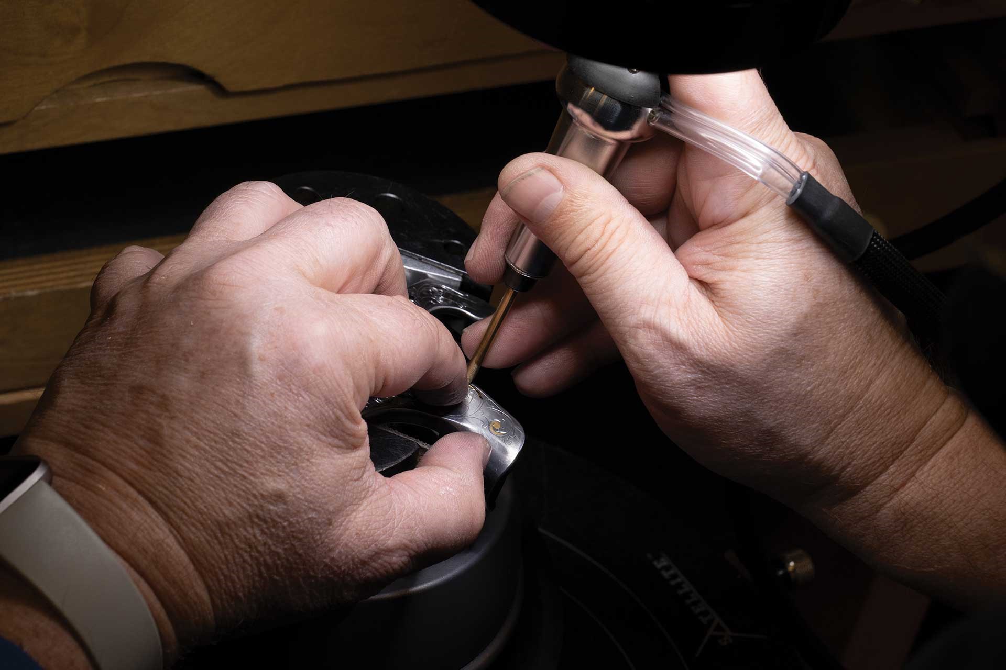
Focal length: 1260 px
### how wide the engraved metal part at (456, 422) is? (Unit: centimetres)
2.8 cm

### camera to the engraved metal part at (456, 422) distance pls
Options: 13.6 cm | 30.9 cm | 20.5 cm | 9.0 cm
30.9 cm

